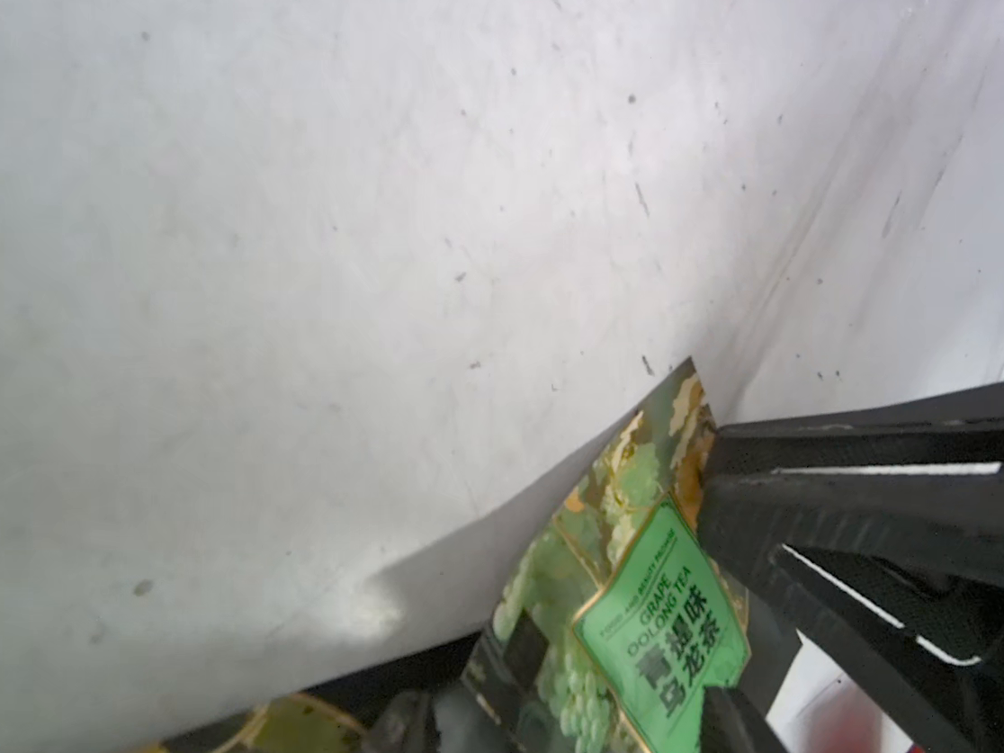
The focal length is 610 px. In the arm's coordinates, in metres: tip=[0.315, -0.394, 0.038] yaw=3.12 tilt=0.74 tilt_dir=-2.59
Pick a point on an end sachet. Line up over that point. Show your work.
End sachet: at (631, 652)
Spot straight below the gripper: (506, 676)
Gap right in the picture ≈ 0.023 m
Gap up in the picture ≈ -0.001 m
Picture right, in the arm's axes = (cos(yaw), sin(yaw)) = (cos(3.12), sin(3.12)) = (-1.000, 0.022)
Picture up, in the arm's axes = (-sin(yaw), cos(yaw)) = (-0.022, -1.000)
Move = gap right * picture right + gap up * picture up = 0.023 * (-1.000, 0.022) + (-0.001) * (-0.022, -1.000) = (-0.023, 0.002) m
Goal = tip + move = (0.315, -0.394) + (-0.023, 0.002) = (0.292, -0.392) m
Length of the move = sqrt((-0.023)^2 + 0.002^2) = 0.023 m
Lined up before the move (within 0.02 m)? 0.023 >= 0.02, so no
